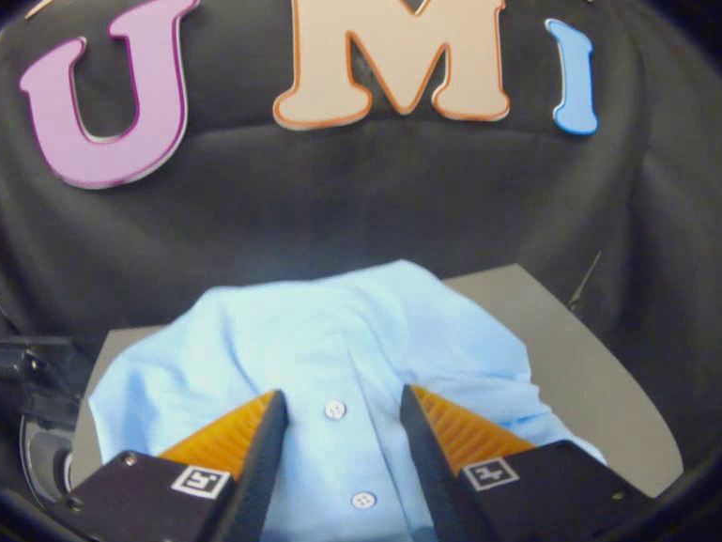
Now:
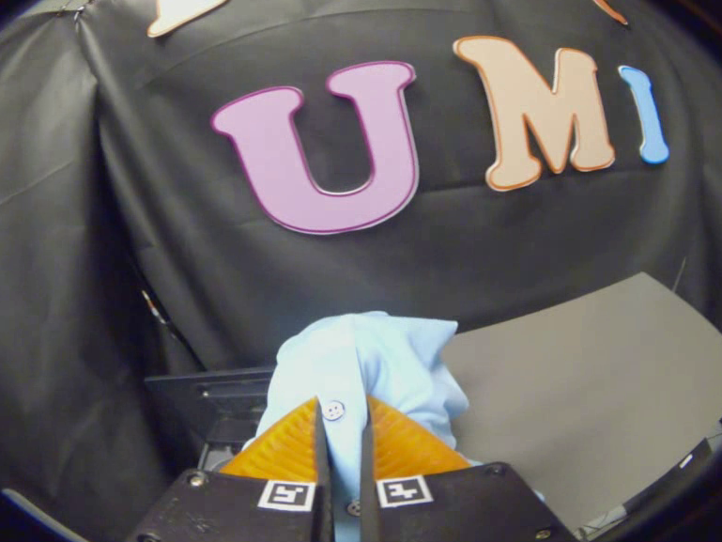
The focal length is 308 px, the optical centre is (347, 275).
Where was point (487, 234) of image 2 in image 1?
[283, 192]
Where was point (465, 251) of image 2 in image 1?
[252, 213]
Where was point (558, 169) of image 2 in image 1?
[405, 108]
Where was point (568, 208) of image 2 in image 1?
[425, 163]
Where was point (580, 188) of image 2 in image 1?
[447, 140]
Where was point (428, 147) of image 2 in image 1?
[203, 79]
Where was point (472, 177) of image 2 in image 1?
[263, 112]
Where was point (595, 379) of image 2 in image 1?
hidden
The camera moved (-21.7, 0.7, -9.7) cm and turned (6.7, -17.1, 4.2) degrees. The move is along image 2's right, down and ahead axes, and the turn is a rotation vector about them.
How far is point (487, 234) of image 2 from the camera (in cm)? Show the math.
In image 1: (283, 192)
Lens distortion: too large to triangulate
Depth: about 49.4 cm
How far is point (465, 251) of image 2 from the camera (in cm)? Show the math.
In image 1: (252, 213)
Lens distortion: too large to triangulate
Depth: about 51.3 cm
